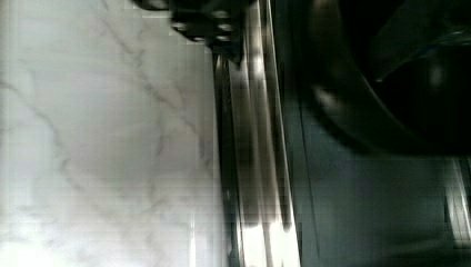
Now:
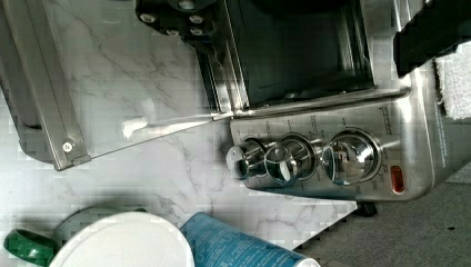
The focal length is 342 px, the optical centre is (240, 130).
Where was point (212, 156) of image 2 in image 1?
out of view
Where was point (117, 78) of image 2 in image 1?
[77, 218]
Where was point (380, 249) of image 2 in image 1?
out of view
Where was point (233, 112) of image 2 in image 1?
out of view
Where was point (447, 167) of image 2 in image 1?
out of view
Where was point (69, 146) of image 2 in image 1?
out of view
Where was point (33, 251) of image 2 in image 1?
out of view
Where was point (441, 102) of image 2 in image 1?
out of view
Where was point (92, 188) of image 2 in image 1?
out of view
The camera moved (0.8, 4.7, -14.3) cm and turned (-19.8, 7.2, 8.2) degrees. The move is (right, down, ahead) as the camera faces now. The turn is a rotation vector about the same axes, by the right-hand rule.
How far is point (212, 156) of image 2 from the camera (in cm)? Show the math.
In image 1: out of view, so can't triangulate
Depth ≈ 39.0 cm
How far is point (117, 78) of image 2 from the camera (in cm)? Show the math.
In image 1: (77, 218)
Lens distortion: small
Corrected for the turn = (77, 218) rotated by (19.8, -7.2, -8.2) degrees = (35, 126)
Shift in x = 35 − 117 = -82 px
Pixels from centre = 35 − 240 = -205 px
Depth = (focal length × move right − pixels from centre × move ahead) ÷ shift = (342 × 0.8 − (-205) × (-14.3)) ÷ (-82) = (273.6 − 2931.5) ÷ (-82) = -2657.9 ÷ (-82) = 32.4 cm
